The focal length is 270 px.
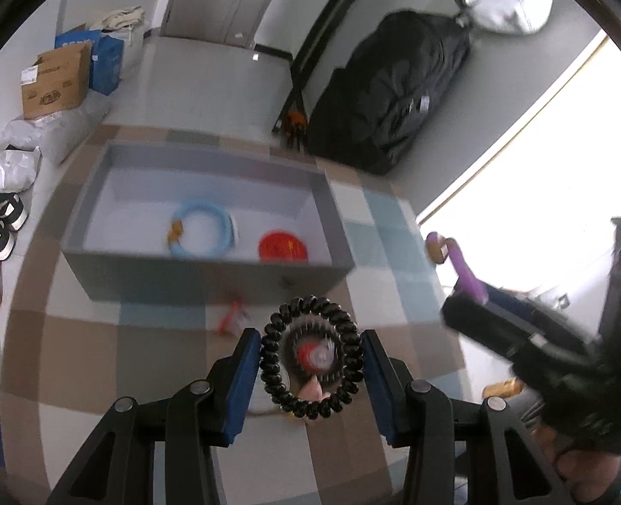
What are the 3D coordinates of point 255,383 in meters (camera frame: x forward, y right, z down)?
(0.160, -0.037, 0.087)

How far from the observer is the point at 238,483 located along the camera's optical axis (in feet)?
0.37

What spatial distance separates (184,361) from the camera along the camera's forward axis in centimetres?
14.8

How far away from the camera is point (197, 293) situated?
0.16m

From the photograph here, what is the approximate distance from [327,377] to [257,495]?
101 millimetres

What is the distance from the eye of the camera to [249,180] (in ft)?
0.69

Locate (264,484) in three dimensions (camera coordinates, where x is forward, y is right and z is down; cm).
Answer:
(12.0, -3.0, 14.7)

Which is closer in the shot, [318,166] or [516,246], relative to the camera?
[318,166]

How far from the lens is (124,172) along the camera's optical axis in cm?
16.4

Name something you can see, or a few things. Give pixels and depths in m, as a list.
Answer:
- box (206, 275): 0.141 m

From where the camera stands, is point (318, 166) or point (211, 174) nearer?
point (211, 174)

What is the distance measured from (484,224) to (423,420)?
0.62m

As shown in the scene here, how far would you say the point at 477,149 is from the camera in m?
0.37

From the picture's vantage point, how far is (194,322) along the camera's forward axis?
16.5 cm

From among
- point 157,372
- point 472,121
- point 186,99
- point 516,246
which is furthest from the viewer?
point 186,99

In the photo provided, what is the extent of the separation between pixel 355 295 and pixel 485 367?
1.14m

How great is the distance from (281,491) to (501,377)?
4.437 feet

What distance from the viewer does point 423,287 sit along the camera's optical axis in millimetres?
290
